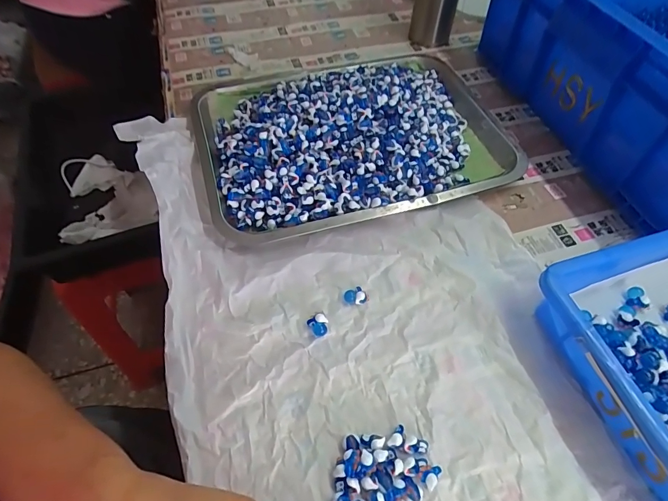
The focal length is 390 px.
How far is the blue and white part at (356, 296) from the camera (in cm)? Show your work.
Edges: (342, 296), (368, 296)
Real size ≈ 2.3 cm
Apparent size = 368 − 342 = 26 px
Depth = focal length × real size / apparent size = 390 × 2.3 / 26 = 34.5 cm
